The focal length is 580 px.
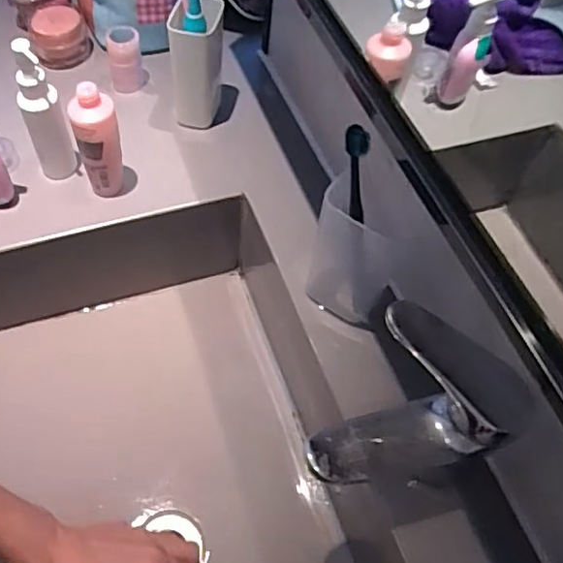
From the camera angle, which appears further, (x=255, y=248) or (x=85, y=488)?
(x=255, y=248)

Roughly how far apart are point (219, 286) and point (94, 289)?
6.18 inches

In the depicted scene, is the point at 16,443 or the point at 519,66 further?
the point at 519,66

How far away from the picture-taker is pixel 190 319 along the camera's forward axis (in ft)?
2.314

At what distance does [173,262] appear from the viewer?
2.316 feet

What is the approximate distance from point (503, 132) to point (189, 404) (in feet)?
1.596

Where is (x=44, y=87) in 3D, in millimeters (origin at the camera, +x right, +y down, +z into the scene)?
(-229, -187, 535)

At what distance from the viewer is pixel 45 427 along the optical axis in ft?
2.092

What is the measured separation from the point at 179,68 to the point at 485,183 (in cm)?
43.9

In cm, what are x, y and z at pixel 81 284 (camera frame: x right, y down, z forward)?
(-24.7, 0.4, 68.4)

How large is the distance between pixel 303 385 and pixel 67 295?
1.007ft

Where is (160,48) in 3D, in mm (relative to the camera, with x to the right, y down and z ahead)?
(-161, -304, 751)

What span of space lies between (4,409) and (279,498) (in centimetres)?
33.5

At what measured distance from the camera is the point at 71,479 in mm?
608

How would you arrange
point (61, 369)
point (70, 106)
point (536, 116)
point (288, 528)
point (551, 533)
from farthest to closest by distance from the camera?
point (536, 116) → point (61, 369) → point (288, 528) → point (70, 106) → point (551, 533)

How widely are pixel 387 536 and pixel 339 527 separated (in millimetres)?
47

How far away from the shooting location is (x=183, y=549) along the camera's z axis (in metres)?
0.480

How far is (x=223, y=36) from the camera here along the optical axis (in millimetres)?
787

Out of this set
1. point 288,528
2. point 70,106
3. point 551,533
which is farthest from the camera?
point 288,528

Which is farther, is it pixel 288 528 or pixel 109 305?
pixel 109 305

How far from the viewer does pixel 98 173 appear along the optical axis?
22.97 inches

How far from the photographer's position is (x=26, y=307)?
0.673m

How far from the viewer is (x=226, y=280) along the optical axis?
73.6 cm
